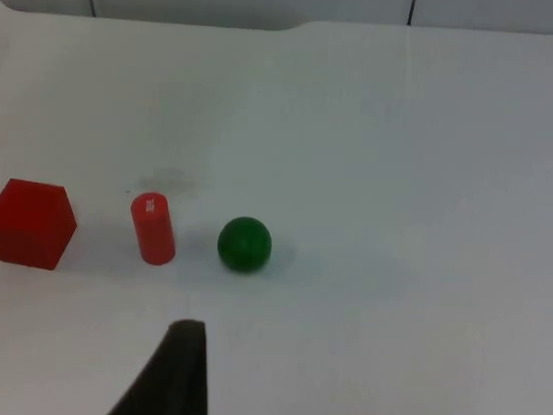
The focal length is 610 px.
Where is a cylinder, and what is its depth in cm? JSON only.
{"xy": [152, 229], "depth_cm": 46.9}
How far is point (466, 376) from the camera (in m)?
0.43
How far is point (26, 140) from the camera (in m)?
0.60
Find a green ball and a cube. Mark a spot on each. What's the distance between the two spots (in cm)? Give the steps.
Green ball: pixel (244, 244), depth ≈ 47.0 cm
Cube: pixel (29, 223), depth ≈ 47.2 cm
Offset in the image plane ≈ 16.6 cm
Depth offset = 47.2 - 47.0 = 0.2 cm
Straight-line distance = √(offset in the image plane² + depth offset²) = √(16.6² + 0.2²) = 16.6 cm
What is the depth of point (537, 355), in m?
0.44
